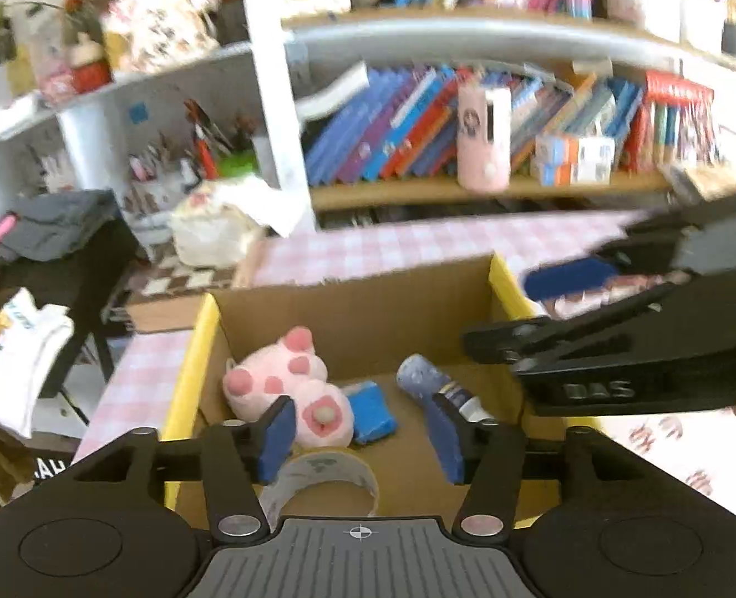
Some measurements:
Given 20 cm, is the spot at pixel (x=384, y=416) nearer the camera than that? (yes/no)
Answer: No.
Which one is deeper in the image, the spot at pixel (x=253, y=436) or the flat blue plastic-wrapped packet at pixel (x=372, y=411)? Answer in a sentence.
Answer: Between the spot at pixel (x=253, y=436) and the flat blue plastic-wrapped packet at pixel (x=372, y=411), the one that lies farther from the camera is the flat blue plastic-wrapped packet at pixel (x=372, y=411).
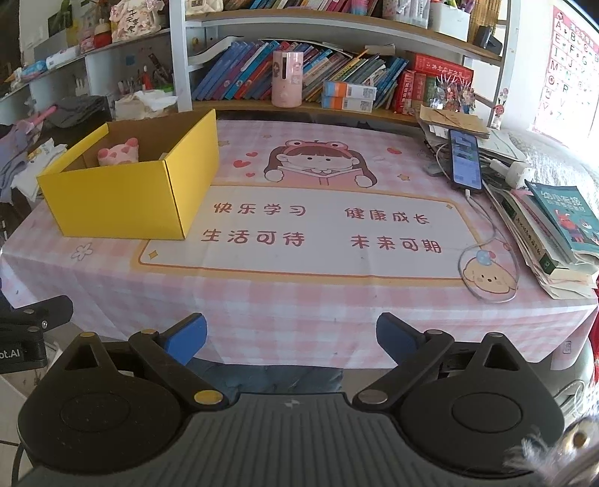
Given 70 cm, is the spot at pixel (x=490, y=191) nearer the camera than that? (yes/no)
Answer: Yes.
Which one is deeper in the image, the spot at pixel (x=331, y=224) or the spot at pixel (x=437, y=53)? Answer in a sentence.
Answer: Between the spot at pixel (x=331, y=224) and the spot at pixel (x=437, y=53), the one that lies farther from the camera is the spot at pixel (x=437, y=53).
